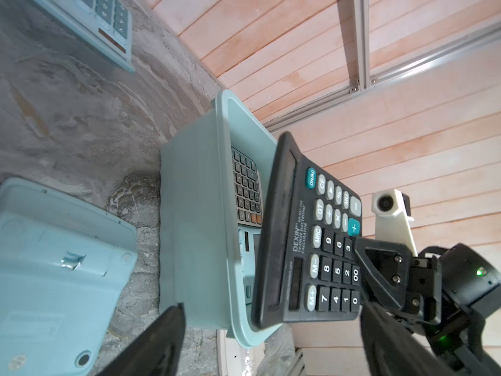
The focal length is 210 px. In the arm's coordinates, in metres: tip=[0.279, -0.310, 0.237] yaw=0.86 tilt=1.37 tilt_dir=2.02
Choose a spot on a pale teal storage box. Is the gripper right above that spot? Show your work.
Pale teal storage box: pixel (201, 263)
Spot straight below the gripper: (46, 333)
Offset right in the image ≈ 0.076 m
Offset up in the image ≈ 0.065 m
Image right, in the arm's axes = (cos(yaw), sin(yaw)) = (cos(0.86), sin(0.86)) = (0.652, 0.758)
Image up, in the arm's axes = (-sin(yaw), cos(yaw)) = (-0.758, 0.652)
Move = offset right · image right + offset up · image up = 0.076 · (0.652, 0.758) + 0.065 · (-0.758, 0.652) = (0.000, 0.100) m
Target = tip + move = (0.279, -0.310) + (0.000, 0.100) = (0.279, -0.210) m
Distance to move = √(0.000² + 0.100²) = 0.100 m
Lined up (within 0.02 m)? 0.100 ≥ 0.02, so no
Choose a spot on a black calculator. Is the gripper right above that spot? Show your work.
Black calculator: pixel (308, 276)
Spot straight below the gripper: (46, 333)
Offset right in the image ≈ 0.064 m
Offset up in the image ≈ 0.031 m
Image right, in the arm's axes = (cos(yaw), sin(yaw)) = (cos(0.86), sin(0.86)) = (0.652, 0.758)
Image up, in the arm's axes = (-sin(yaw), cos(yaw)) = (-0.758, 0.652)
Move = offset right · image right + offset up · image up = 0.064 · (0.652, 0.758) + 0.031 · (-0.758, 0.652) = (0.018, 0.069) m
Target = tip + move = (0.279, -0.310) + (0.018, 0.069) = (0.297, -0.241) m
Distance to move = √(0.018² + 0.069²) = 0.071 m
Lined up (within 0.02 m)? 0.071 ≥ 0.02, so no
